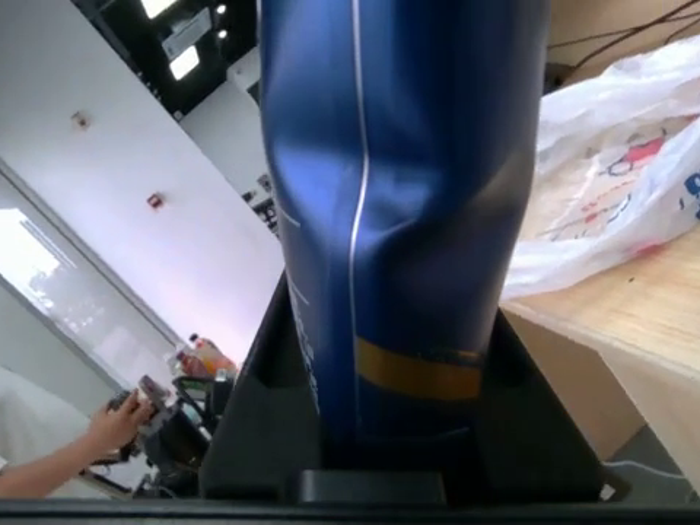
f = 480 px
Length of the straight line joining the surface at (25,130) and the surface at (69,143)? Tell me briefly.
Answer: approx 0.28 m
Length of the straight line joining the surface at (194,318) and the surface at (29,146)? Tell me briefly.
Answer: approx 1.67 m
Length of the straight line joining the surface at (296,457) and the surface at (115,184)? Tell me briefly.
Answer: approx 3.82 m
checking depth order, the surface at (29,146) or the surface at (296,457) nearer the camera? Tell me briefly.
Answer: It looks like the surface at (296,457) is nearer.
